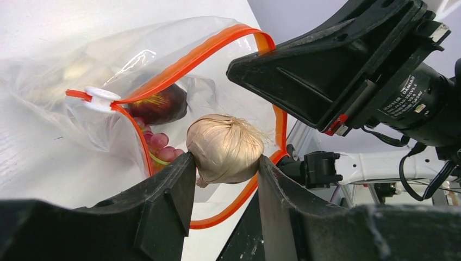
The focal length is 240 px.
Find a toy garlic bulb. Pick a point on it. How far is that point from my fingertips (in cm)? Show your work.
Where the fingertips would meet: pixel (226, 159), depth ~ 14.9 cm
Toy garlic bulb: pixel (225, 145), depth ~ 13.2 cm
Forward = object depth - fingertip depth = 13.2 - 14.9 = -1.7 cm
Right of the fingertips ~ 0.0 cm
Down from the fingertips ~ -0.9 cm
Distance = sqrt(forward**2 + right**2 + down**2) = sqrt((-1.7)**2 + 0.0**2 + (-0.9)**2) = 1.9 cm
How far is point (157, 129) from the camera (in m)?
0.371
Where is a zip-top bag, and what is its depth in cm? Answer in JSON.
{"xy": [51, 81], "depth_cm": 28.1}
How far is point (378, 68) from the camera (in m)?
0.163
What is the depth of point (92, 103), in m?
0.153
